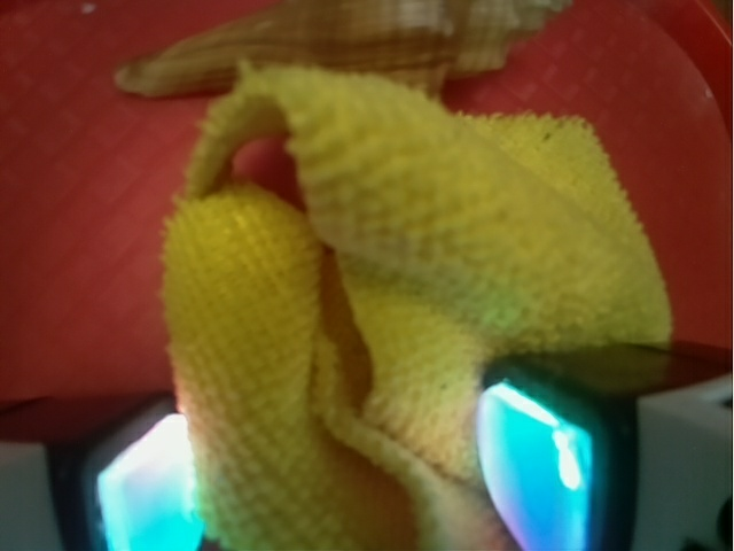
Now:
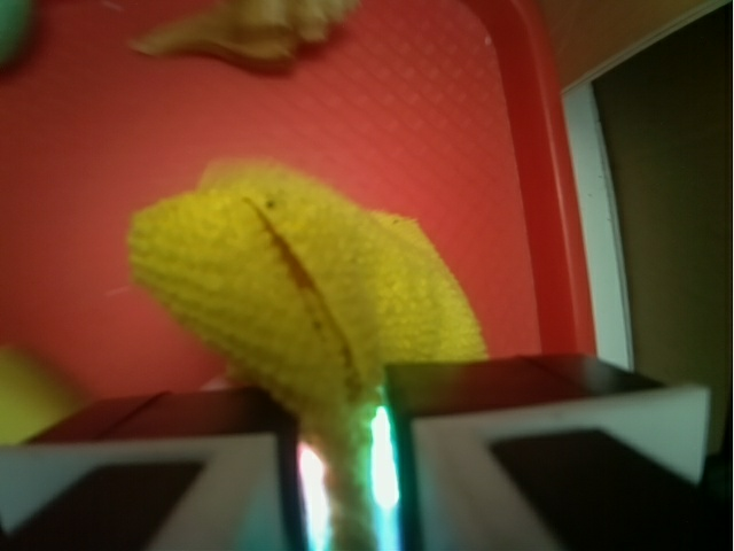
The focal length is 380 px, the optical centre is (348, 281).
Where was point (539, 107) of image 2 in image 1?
out of view
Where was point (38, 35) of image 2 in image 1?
out of view
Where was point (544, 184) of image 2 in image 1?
out of view
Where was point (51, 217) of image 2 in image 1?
out of view
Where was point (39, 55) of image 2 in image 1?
out of view
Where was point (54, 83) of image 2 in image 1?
out of view
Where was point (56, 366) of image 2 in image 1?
out of view
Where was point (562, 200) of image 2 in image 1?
out of view
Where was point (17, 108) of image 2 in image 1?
out of view
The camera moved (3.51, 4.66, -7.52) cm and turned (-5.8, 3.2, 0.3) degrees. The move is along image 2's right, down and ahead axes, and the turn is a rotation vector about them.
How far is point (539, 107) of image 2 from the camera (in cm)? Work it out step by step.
Same point in image 1: out of view, so can't triangulate
Depth by eye ≈ 15.7 cm
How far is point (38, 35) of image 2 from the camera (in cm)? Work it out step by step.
Same point in image 1: out of view, so can't triangulate
Depth by eye ≈ 13.2 cm
